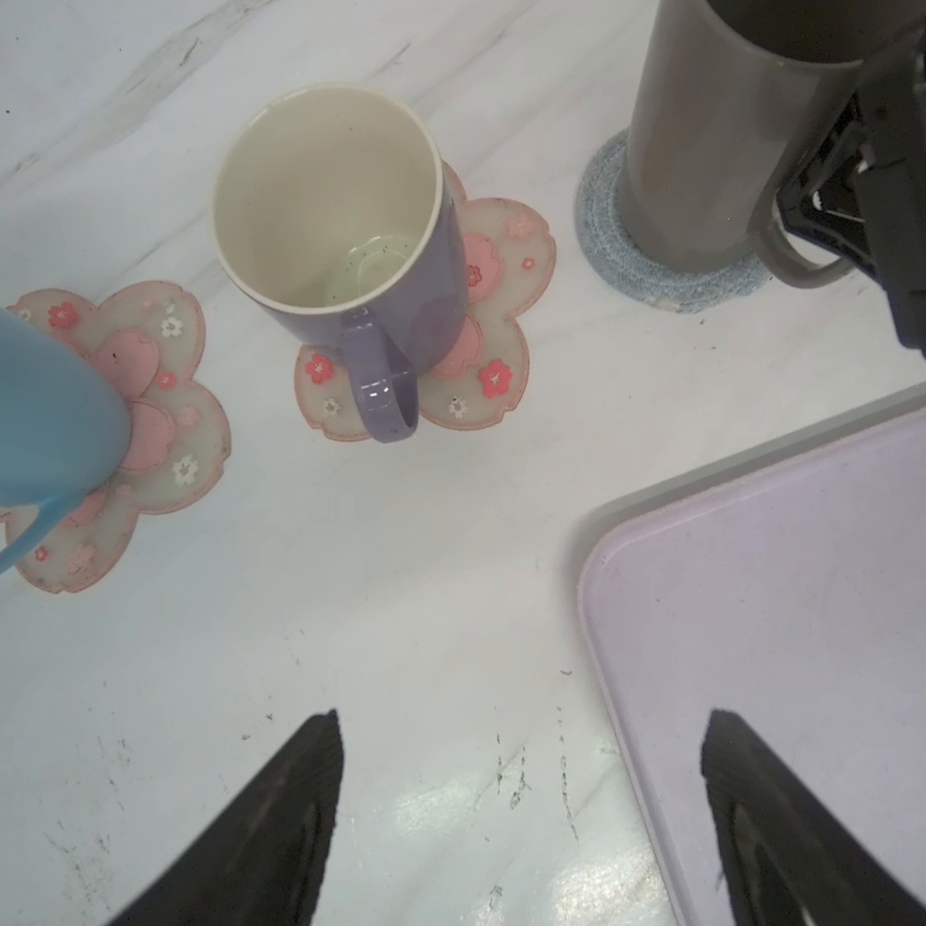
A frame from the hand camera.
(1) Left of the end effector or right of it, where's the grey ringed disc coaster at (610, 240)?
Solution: Confirmed: right.
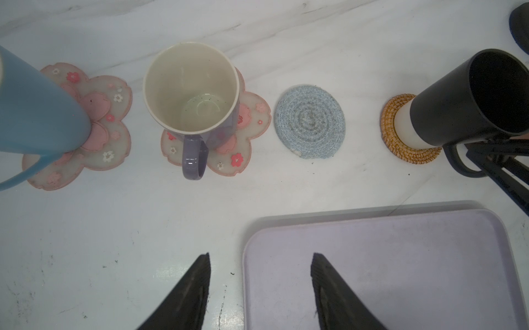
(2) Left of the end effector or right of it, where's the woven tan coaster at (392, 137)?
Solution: Confirmed: right.
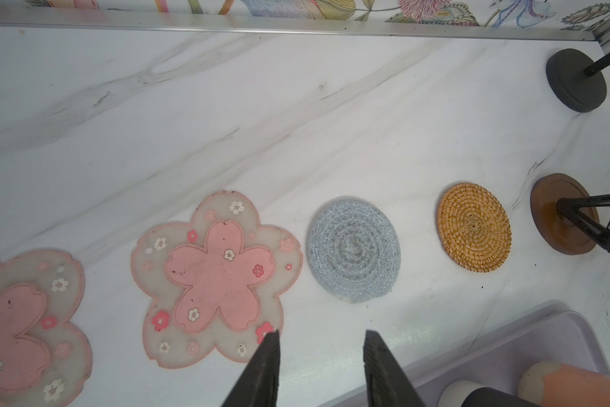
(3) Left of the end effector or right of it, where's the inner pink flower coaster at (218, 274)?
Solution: Confirmed: left.
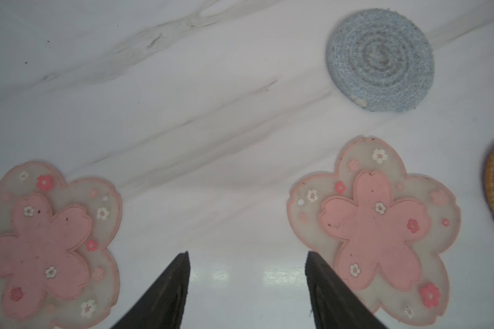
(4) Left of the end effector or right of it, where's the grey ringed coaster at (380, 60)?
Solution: Confirmed: right.
